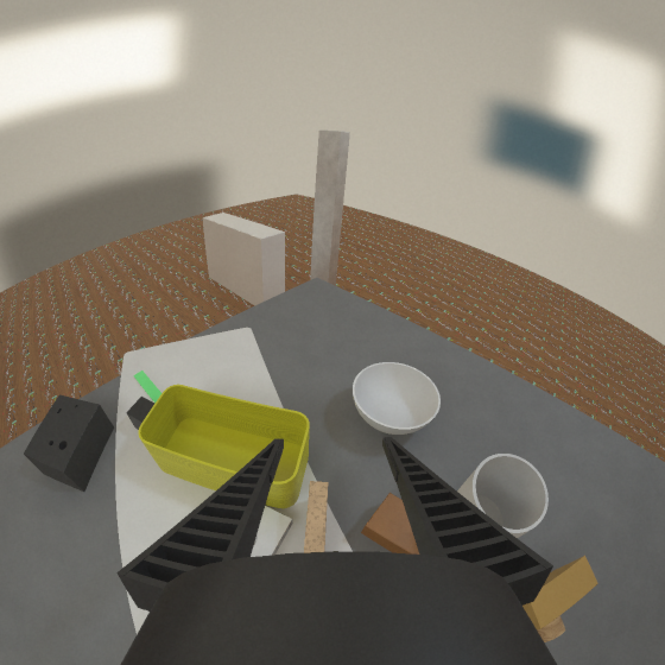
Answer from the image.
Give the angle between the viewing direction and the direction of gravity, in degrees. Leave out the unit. 53
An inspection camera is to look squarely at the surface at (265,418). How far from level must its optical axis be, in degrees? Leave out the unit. 0
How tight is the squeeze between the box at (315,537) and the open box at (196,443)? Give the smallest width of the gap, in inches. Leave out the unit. 0.5
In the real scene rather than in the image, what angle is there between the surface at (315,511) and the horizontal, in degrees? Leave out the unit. 0
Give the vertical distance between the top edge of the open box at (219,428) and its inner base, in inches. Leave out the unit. 2.7
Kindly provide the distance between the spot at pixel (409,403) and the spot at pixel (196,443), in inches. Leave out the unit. 12.6
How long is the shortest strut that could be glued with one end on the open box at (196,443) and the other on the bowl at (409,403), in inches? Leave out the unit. 3.0
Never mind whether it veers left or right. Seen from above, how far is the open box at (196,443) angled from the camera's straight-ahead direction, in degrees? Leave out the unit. 84
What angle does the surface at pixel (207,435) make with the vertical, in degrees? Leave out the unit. 90
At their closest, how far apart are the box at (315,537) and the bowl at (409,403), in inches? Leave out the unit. 4.3
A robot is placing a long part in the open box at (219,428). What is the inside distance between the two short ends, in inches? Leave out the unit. 7.5
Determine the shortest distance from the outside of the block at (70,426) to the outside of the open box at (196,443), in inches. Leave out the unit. 3.9
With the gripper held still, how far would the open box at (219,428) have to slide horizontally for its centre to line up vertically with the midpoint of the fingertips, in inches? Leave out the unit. 5.9
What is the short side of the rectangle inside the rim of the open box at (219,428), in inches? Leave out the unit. 3.6
